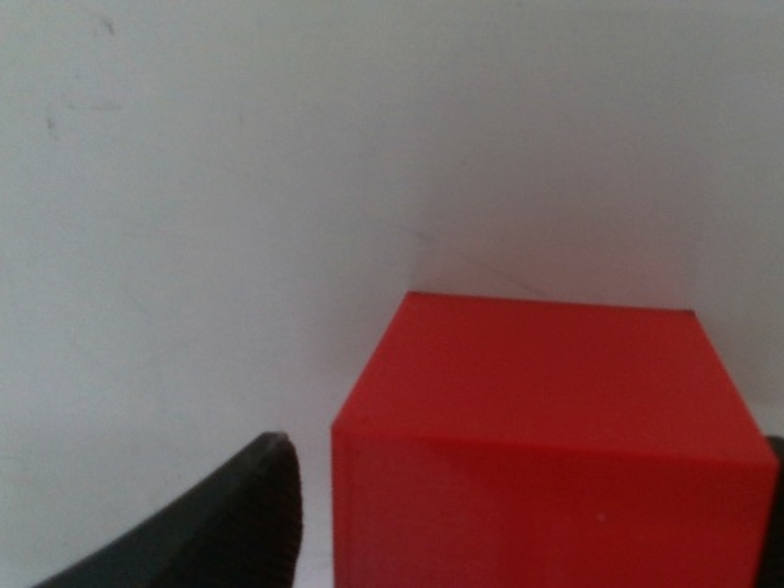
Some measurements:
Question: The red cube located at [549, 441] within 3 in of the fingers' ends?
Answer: yes

